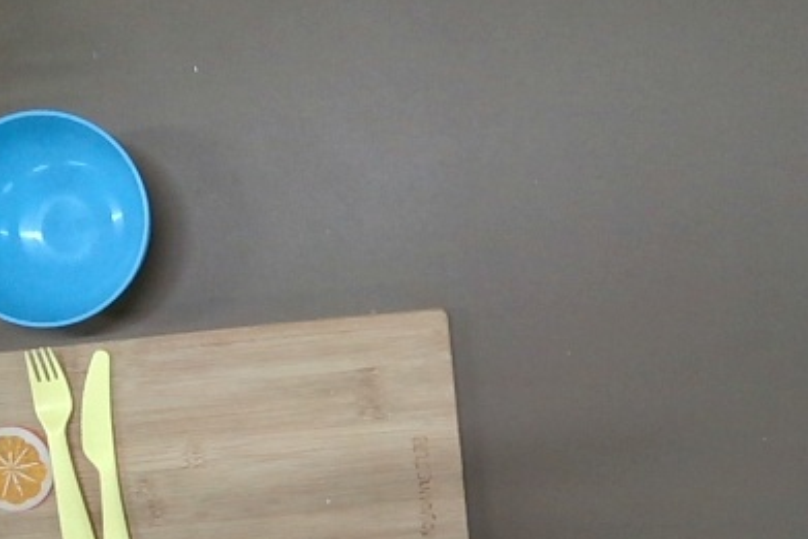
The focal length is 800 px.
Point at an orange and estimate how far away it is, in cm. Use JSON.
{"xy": [9, 461], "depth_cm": 53.9}
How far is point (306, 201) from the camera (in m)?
0.55
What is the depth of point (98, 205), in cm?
53.3
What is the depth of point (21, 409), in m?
0.54
